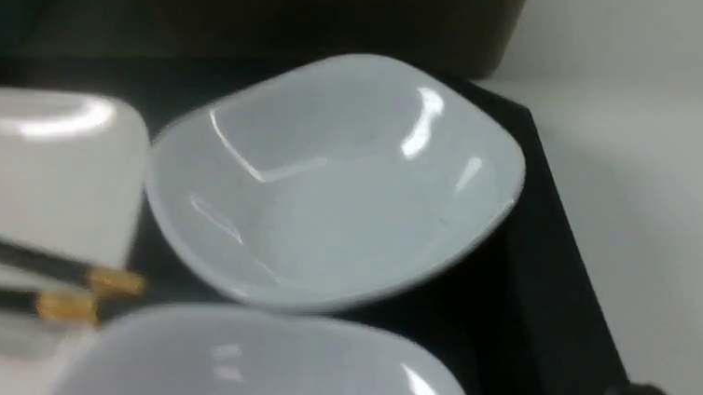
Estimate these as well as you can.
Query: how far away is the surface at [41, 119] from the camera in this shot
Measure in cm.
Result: 37.8
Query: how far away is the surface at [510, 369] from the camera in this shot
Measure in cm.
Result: 27.0
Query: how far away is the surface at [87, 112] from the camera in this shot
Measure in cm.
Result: 38.0
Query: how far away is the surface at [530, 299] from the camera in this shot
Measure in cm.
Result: 27.0
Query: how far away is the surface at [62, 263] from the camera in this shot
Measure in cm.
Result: 30.8
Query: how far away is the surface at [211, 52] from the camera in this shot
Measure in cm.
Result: 41.7
